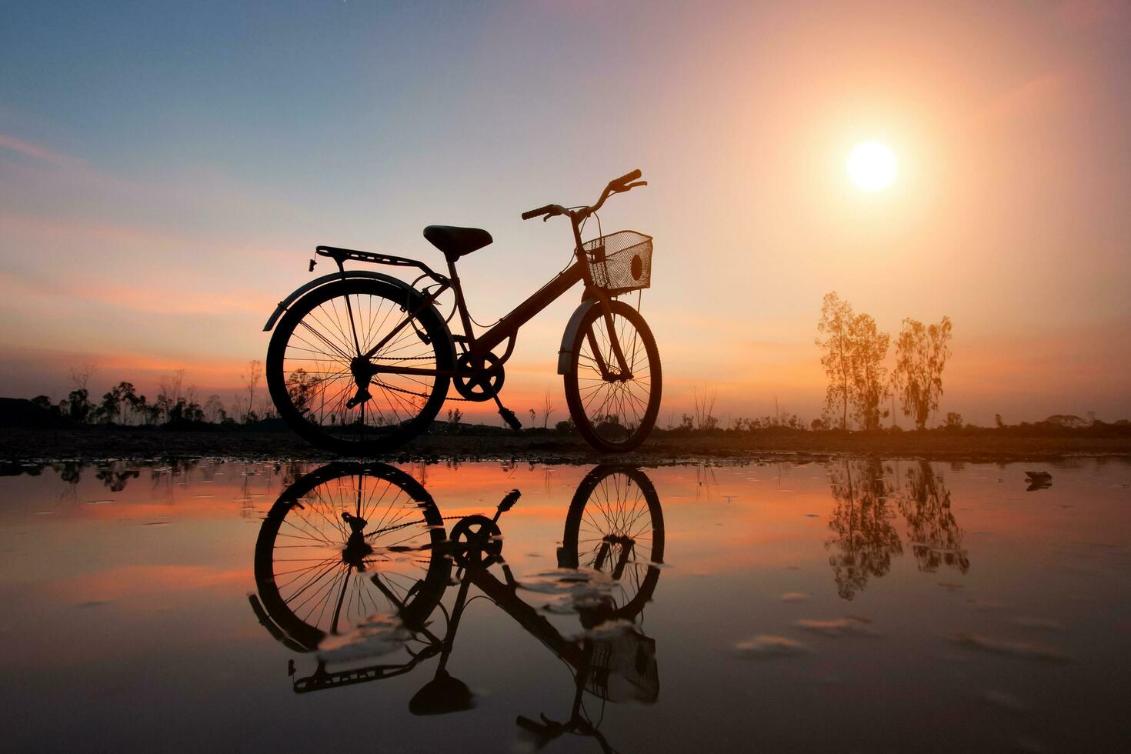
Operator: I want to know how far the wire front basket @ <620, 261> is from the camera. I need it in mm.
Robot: 2864 mm
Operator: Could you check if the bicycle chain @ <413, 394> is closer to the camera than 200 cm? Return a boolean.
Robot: false
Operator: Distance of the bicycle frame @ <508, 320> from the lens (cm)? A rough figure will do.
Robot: 272 cm
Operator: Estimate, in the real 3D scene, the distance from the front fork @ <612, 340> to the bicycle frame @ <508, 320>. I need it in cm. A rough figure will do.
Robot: 45 cm
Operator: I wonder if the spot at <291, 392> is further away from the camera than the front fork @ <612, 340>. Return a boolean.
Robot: false
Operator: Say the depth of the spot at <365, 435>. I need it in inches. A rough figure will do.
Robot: 102 in
